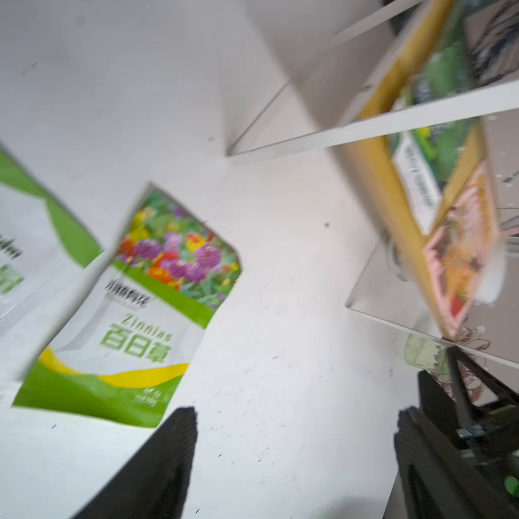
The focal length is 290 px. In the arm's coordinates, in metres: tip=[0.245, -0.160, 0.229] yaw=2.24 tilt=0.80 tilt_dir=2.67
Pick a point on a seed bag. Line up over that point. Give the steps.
Seed bag: at (110, 368)
Where the gripper would land: (127, 285)
Offset right in the image ≈ -0.019 m
Offset up in the image ≈ -0.064 m
Image right, in the arm's axes = (cos(yaw), sin(yaw)) = (cos(2.24), sin(2.24)) = (-0.620, 0.784)
Image up, in the arm's axes = (-sin(yaw), cos(yaw)) = (-0.784, -0.620)
Move = offset right × image right + offset up × image up = -0.019 × (-0.620, 0.784) + (-0.064) × (-0.784, -0.620) = (0.062, 0.025) m
Goal = tip + move = (0.245, -0.160) + (0.062, 0.025) = (0.307, -0.135) m
Distance to move = √(0.062² + 0.025²) = 0.067 m
Already lined up (within 0.02 m)? 0.067 ≥ 0.02, so no
